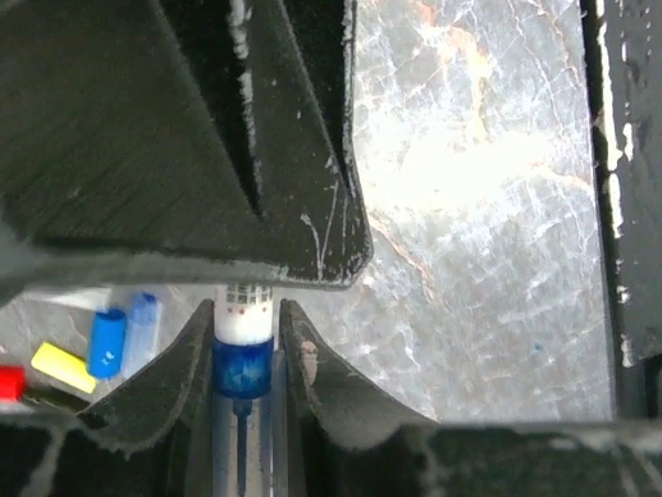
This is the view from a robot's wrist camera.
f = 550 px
Distance of pixel x=327, y=281 from the lens?
A. 6.4 centimetres
B. 11.1 centimetres
B. 11.1 centimetres
What's the camera's distance to pixel x=305, y=3?
A. 4.2 centimetres
B. 2.3 centimetres
C. 7.3 centimetres
C. 7.3 centimetres
How far does the camera sit from pixel x=270, y=268?
A. 19.0 centimetres
B. 9.5 centimetres
B. 9.5 centimetres
What's the depth of pixel x=179, y=413 in this frame?
A. 63.0 centimetres
B. 15.3 centimetres
C. 31.1 centimetres
D. 7.5 centimetres
D. 7.5 centimetres
closer one? pixel x=512, y=295 / pixel x=278, y=343
A. pixel x=512, y=295
B. pixel x=278, y=343
B. pixel x=278, y=343
Estimate how far from the lens pixel x=55, y=310 is.
A. 12.9 centimetres
B. 25.4 centimetres
B. 25.4 centimetres
